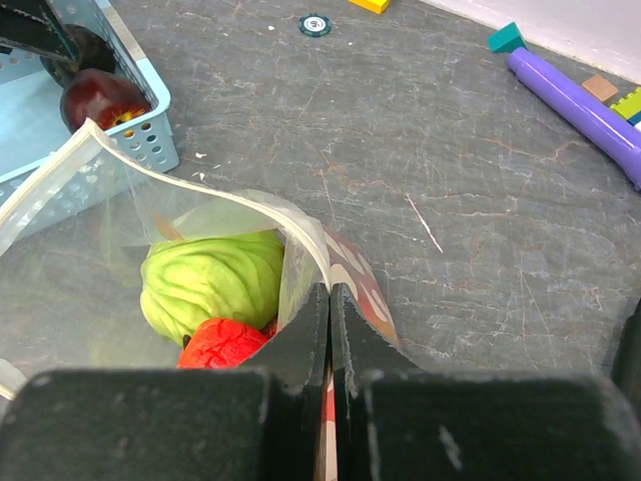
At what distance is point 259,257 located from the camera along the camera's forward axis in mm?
251

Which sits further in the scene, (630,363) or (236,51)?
(236,51)

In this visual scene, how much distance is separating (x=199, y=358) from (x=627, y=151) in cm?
44.9

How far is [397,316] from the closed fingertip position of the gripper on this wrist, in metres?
0.233

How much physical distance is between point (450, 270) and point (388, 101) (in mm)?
206

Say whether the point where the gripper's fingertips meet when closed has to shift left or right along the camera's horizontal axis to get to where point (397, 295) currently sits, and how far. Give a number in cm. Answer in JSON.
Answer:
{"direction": "right", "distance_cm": 6.4}

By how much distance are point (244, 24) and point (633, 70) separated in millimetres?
484

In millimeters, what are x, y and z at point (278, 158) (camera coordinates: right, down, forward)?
(-41, -82, 438)

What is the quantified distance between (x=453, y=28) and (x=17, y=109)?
1.652 ft

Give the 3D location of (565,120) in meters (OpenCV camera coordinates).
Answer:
(0.277, -0.135, 0.478)

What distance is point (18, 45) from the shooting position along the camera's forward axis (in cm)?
31.5

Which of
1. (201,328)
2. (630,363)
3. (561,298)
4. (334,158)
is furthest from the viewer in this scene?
(334,158)

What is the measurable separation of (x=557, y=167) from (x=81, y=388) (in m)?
0.501

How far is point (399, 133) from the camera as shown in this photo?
18.05 inches

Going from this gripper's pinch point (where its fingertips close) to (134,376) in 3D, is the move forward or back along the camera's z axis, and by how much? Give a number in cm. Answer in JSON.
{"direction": "back", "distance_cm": 11.5}

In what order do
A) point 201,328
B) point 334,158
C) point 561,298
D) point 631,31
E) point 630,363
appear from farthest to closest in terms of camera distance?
point 631,31, point 334,158, point 561,298, point 630,363, point 201,328

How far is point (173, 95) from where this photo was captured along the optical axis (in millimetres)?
469

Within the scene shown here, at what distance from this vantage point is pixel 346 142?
17.72 inches

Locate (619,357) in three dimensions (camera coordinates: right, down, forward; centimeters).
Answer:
(24.7, 9.7, 34.6)

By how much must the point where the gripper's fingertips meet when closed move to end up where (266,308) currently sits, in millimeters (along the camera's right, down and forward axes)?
(-34, 21, 98)

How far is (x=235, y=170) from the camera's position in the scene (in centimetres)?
42.9

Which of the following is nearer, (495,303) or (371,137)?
(495,303)

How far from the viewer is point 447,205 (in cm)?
42.0

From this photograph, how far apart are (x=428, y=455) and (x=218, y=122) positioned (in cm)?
46.1

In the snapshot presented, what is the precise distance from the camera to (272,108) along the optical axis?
46.7cm

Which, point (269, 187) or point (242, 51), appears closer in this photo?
point (269, 187)

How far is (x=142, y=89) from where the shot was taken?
0.412m
